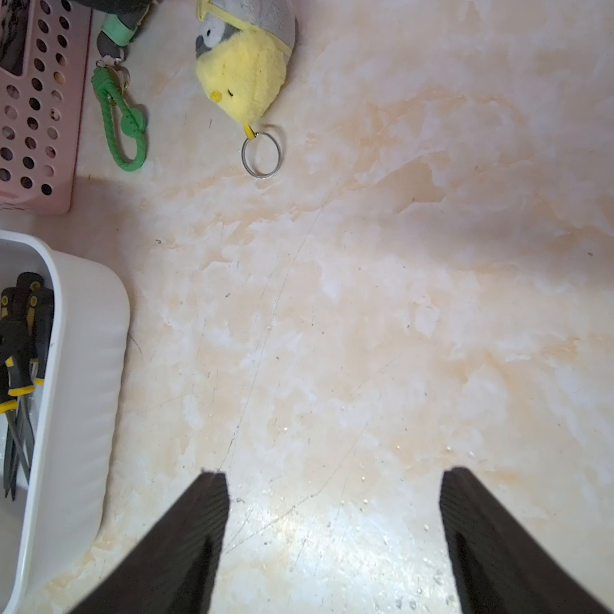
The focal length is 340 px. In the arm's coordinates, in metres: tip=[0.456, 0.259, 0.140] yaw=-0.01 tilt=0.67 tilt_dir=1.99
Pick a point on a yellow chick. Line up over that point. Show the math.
Yellow chick: pixel (245, 69)
Where the gripper would land: (393, 419)
Error right in the image ≈ -0.079 m
Error up in the image ≈ 0.199 m
Image right, in the arm's axes = (cos(yaw), sin(yaw)) = (cos(-0.01), sin(-0.01)) = (1.000, -0.010)
Image up, in the arm's axes = (-sin(yaw), cos(yaw)) = (0.010, 1.000)
Move = error right × image right + error up × image up = -0.079 × (1.000, -0.010) + 0.199 × (0.010, 1.000) = (-0.077, 0.200) m
New position = tip + move = (0.456, 0.259) + (-0.077, 0.200) = (0.379, 0.459) m
Distance to move = √((-0.077)² + 0.200²) = 0.214 m
Lined up before the move (within 0.02 m)? 0.214 ≥ 0.02, so no
